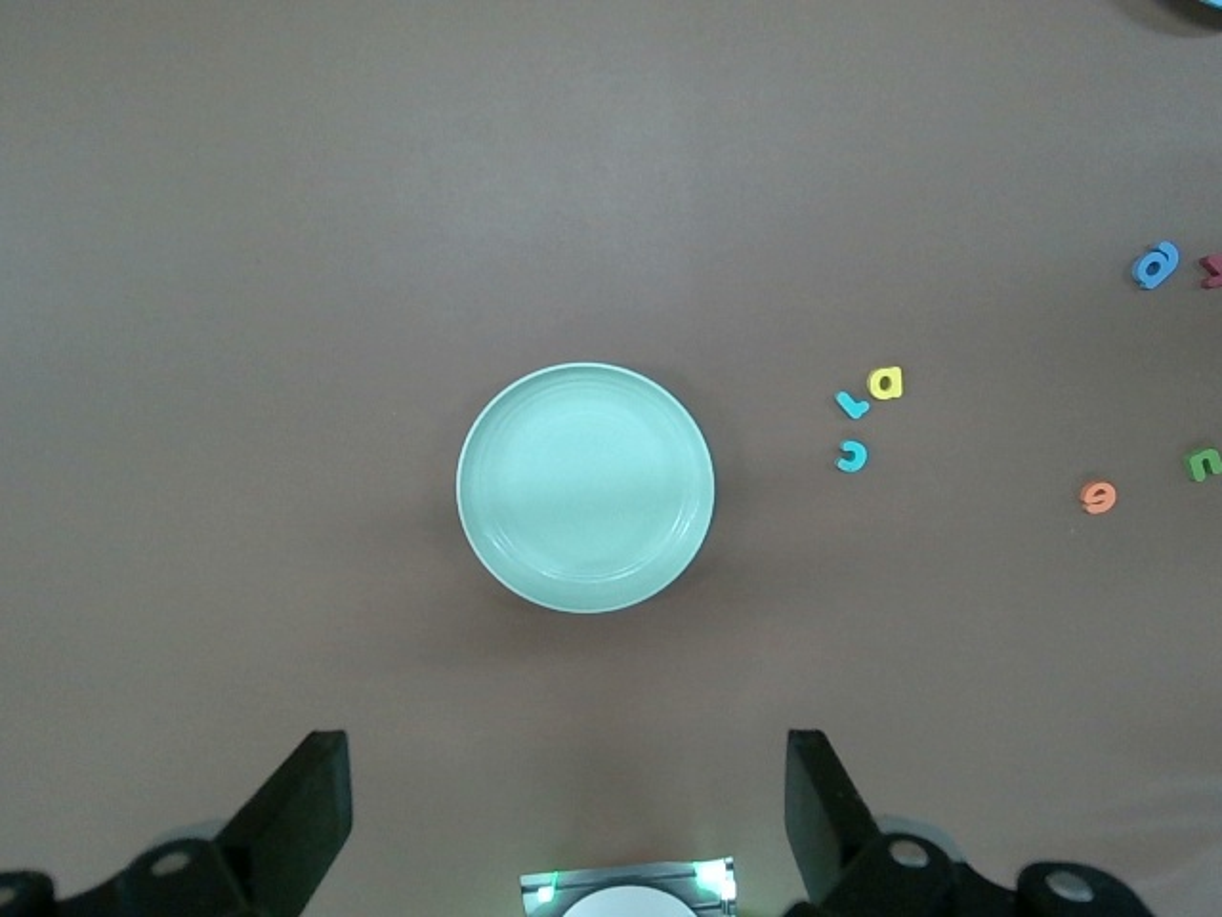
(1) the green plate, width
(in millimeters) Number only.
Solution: 197
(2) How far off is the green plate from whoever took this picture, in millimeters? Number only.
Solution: 586
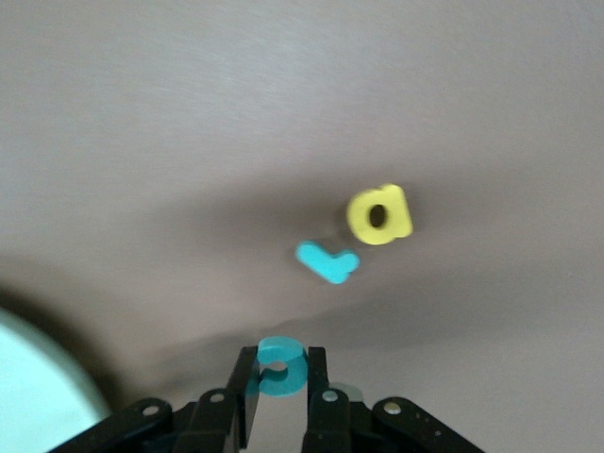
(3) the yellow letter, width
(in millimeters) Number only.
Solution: 26
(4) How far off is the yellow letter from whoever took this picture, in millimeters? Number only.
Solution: 162
